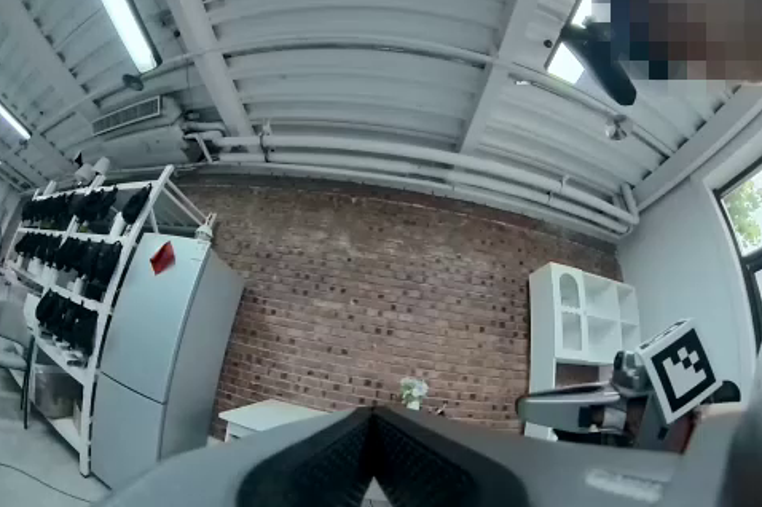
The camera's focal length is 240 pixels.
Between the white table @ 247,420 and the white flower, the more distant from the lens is the white flower.
